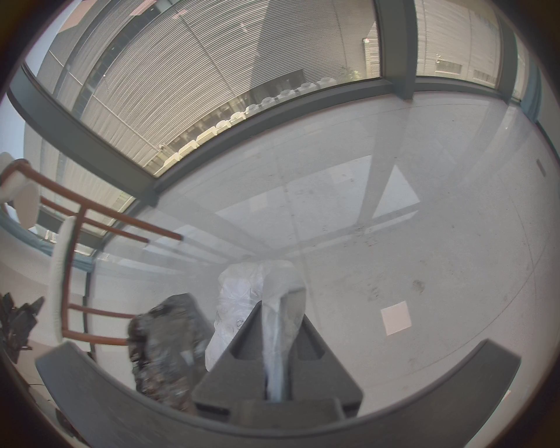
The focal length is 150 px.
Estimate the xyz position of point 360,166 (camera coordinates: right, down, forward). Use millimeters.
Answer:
(242, -176, 396)

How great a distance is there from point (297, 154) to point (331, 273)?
40.2 centimetres

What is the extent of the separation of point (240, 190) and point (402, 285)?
56.3cm

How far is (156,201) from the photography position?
76.4 centimetres

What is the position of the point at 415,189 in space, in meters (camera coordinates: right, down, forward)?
(0.368, -0.099, 0.316)

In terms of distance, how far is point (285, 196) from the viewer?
0.454m

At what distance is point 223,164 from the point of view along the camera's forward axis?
63.4 cm

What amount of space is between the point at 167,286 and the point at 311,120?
0.920m

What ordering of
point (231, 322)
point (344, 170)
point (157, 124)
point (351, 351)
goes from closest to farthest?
point (231, 322) < point (351, 351) < point (344, 170) < point (157, 124)

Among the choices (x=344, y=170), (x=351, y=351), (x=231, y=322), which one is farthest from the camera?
(x=344, y=170)

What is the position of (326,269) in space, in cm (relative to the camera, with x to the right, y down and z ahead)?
(11.3, 10.4, 34.4)

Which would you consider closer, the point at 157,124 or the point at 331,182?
the point at 331,182

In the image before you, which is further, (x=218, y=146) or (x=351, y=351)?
(x=218, y=146)

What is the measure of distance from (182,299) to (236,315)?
237 mm

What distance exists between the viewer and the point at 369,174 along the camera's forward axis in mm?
378

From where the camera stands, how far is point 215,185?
600mm

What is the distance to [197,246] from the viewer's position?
1.708ft

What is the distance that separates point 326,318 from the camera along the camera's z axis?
30.4 cm

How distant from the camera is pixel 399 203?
1.063 ft

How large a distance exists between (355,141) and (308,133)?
17.8cm

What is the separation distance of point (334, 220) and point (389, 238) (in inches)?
5.69

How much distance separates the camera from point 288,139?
21.19 inches

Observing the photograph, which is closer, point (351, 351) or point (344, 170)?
point (351, 351)
